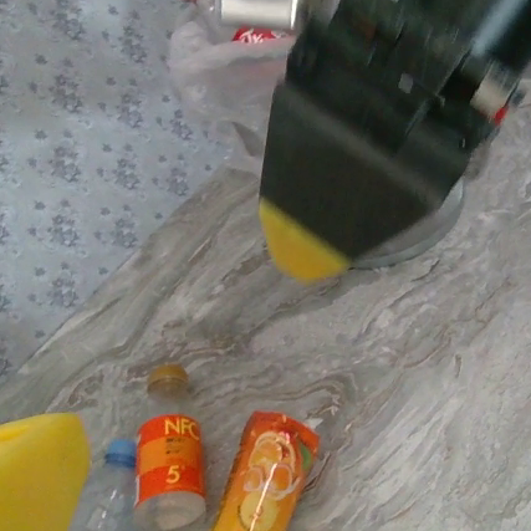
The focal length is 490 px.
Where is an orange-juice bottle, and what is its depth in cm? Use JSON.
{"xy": [169, 466], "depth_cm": 40.5}
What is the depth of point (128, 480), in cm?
45.2
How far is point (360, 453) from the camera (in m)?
0.423
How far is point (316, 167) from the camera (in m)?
0.144
